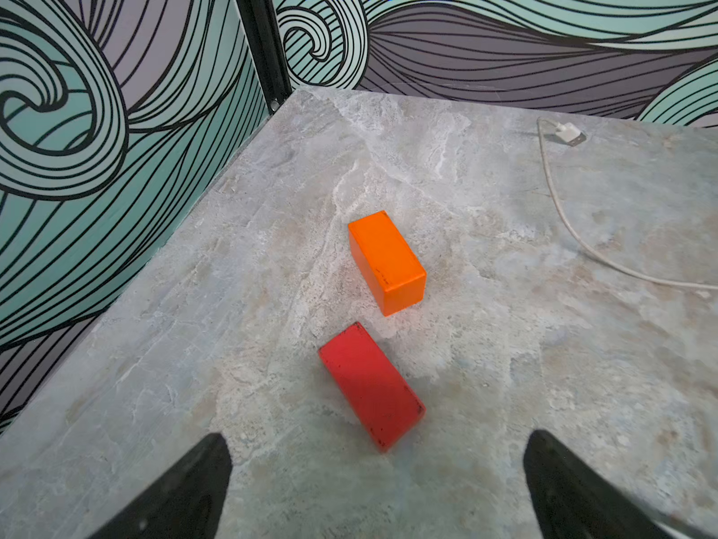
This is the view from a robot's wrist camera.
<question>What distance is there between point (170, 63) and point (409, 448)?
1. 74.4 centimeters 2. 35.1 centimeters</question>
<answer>2.</answer>
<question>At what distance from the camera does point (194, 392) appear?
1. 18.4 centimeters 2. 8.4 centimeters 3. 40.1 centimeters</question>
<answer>1.</answer>
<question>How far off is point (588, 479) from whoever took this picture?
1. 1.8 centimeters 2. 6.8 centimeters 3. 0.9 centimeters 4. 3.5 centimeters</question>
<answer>2.</answer>
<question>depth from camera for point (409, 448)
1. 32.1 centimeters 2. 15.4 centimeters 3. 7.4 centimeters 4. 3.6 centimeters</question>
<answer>2.</answer>
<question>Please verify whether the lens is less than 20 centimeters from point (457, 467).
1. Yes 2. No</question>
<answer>1.</answer>
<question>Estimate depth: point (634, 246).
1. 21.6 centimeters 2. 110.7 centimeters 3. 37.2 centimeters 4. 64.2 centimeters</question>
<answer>1.</answer>
